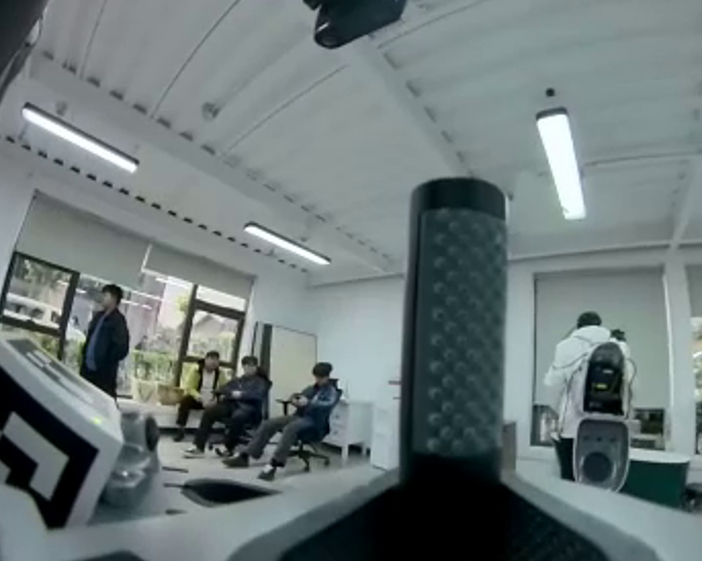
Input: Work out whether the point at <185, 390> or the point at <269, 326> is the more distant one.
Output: The point at <269, 326>.
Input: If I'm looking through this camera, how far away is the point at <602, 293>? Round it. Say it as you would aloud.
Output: Two hundred fifty-six centimetres.
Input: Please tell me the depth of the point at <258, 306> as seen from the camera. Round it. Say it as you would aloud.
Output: Five hundred centimetres.
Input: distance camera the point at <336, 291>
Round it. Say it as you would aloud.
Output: Five hundred sixteen centimetres.
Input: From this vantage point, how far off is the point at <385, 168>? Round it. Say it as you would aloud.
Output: Two hundred sixty-one centimetres.
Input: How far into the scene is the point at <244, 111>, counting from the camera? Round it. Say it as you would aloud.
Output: Two hundred twenty-seven centimetres.
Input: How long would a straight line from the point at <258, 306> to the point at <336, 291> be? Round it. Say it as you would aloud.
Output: One hundred twenty-four centimetres.
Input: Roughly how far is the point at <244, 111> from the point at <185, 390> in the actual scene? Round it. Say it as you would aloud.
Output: Three hundred fifty-three centimetres.
